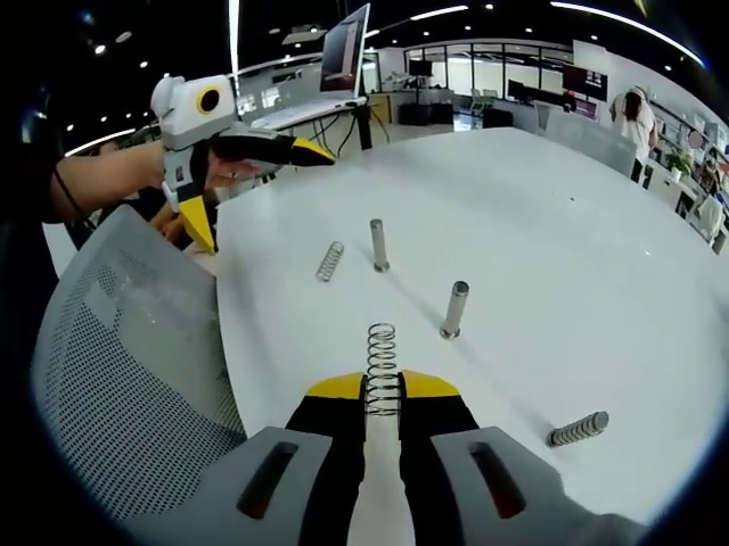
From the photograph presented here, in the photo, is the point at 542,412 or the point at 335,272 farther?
the point at 335,272

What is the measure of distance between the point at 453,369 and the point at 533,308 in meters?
0.10

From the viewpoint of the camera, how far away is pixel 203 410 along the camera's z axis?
5.55 inches

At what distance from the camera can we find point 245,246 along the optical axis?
326 mm

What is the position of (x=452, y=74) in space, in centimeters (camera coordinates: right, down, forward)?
(176.4, -442.5, 394.9)

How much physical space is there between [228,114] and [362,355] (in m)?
0.27

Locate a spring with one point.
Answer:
(382, 347)

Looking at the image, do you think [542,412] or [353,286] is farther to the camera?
[353,286]

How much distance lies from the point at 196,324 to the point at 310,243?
0.18 m

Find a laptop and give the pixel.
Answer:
[347, 51]

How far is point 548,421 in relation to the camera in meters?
0.12

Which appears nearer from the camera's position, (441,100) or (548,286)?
(548,286)

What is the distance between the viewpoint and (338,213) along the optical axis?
1.178 feet

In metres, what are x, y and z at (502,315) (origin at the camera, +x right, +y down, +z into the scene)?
(0.117, 0.043, 0.196)

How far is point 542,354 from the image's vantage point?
0.16m

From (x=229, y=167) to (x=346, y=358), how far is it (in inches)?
9.44

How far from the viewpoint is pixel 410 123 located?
13.599ft

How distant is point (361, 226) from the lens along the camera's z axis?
32.4cm

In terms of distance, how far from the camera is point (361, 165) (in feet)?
1.70
